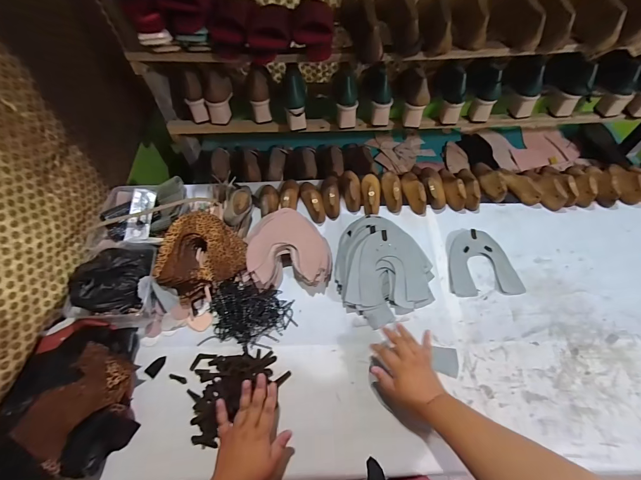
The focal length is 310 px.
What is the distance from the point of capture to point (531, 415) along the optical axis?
56.3 centimetres

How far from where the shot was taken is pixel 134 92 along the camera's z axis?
1.051 m

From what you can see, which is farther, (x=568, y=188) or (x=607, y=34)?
(x=568, y=188)

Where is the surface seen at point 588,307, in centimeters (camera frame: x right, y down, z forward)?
(58.4, 14.6, 67.9)

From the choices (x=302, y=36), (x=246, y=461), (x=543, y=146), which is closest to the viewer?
(x=246, y=461)

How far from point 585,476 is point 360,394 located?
337mm

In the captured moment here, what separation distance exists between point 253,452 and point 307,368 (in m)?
0.174

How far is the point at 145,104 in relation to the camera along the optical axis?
1.124 metres

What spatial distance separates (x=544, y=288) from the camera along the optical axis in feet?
2.317

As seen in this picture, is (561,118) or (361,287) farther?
(561,118)

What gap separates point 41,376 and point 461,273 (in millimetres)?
923

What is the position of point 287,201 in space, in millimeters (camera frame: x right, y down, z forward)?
(-85, -99, 796)

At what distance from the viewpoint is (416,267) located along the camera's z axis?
70.6 centimetres

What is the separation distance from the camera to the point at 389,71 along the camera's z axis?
1089 mm

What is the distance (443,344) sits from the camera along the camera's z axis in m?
0.642

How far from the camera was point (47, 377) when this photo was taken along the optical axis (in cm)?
62.6

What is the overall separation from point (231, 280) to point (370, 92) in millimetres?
617

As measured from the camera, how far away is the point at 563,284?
2.350 feet

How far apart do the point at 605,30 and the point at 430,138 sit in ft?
1.843

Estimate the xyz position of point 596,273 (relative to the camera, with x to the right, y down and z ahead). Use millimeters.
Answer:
(638, 77, 721)

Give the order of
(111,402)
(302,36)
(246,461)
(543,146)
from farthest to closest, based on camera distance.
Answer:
1. (543,146)
2. (302,36)
3. (111,402)
4. (246,461)

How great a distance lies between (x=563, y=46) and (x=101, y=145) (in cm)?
117.0

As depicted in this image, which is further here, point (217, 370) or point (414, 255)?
point (414, 255)
